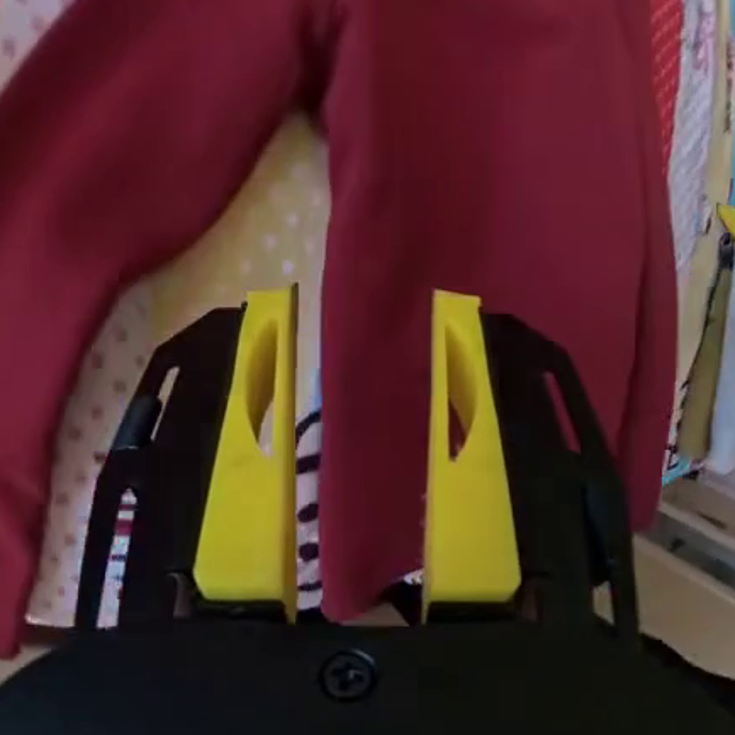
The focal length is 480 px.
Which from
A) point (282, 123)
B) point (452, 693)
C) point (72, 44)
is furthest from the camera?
point (282, 123)

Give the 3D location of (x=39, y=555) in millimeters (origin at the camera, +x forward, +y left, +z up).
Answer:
(302, 248, -151)

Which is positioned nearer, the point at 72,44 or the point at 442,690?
the point at 442,690

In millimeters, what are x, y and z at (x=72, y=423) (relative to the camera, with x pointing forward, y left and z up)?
(291, 201, -43)

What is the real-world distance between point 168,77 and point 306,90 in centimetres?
9.5

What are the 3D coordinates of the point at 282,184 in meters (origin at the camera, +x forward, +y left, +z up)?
(0.307, 0.059, 0.124)

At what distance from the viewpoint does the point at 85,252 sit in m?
0.249

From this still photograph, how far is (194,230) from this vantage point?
0.924 feet

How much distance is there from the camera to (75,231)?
0.790 ft

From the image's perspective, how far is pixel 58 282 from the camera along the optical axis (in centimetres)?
24.7

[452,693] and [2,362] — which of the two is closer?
[452,693]

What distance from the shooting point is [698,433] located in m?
0.770

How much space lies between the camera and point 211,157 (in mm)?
263

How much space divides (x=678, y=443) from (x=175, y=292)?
89.1 cm

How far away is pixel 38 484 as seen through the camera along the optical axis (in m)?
0.284

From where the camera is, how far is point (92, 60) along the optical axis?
0.213 m

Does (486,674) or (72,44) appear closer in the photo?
(486,674)

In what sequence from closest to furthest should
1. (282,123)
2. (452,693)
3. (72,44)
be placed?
(452,693) < (72,44) < (282,123)

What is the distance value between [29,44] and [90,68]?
0.165 ft

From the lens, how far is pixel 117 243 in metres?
0.258

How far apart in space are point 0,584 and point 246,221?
34.1 centimetres

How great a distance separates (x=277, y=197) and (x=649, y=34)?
52.3 cm

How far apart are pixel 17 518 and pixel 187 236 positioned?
238 mm
